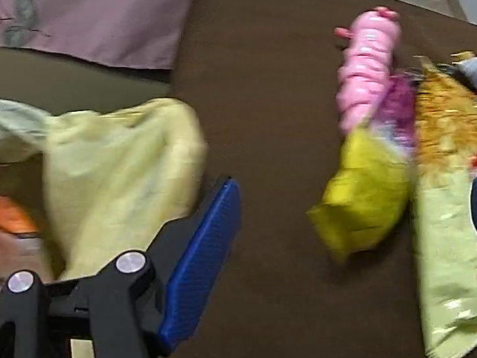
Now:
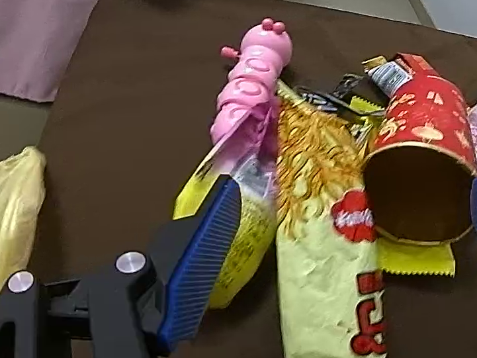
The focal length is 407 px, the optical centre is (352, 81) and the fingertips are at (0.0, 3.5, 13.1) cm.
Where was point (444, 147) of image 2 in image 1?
out of view
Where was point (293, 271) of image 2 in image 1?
[436, 215]
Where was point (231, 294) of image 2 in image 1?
[379, 235]
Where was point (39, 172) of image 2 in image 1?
[196, 120]
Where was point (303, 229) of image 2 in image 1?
[448, 179]
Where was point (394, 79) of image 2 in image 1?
out of view
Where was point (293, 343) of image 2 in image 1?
[433, 277]
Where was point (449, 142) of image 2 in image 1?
out of view
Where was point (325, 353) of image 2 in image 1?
[460, 285]
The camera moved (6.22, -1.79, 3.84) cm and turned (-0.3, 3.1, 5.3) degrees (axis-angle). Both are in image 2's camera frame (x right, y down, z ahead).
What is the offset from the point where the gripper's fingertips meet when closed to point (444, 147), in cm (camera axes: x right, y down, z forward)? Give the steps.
In image 1: out of view, so can't triangulate
Estimated depth: about 18.4 cm
Right of the camera: about 4.3 cm
Down from the camera: about 3.1 cm
From the fingertips = (right, down, depth) - fingertips = (4.3, 3.1, 18.4) - (0.0, 3.5, 13.1) = (4.3, -0.4, 5.3) cm
Between the fingers? no
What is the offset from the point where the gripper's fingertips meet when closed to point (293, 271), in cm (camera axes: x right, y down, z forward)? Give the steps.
In image 1: (436, 215)
Lens distortion: too large to triangulate
Estimated depth: about 15.5 cm
Right of the camera: about -2.5 cm
Down from the camera: about 7.9 cm
From the fingertips = (right, down, depth) - fingertips = (-2.5, 7.9, 15.5) - (0.0, 3.5, 13.1) = (-2.5, 4.4, 2.4) cm
Between the fingers? no
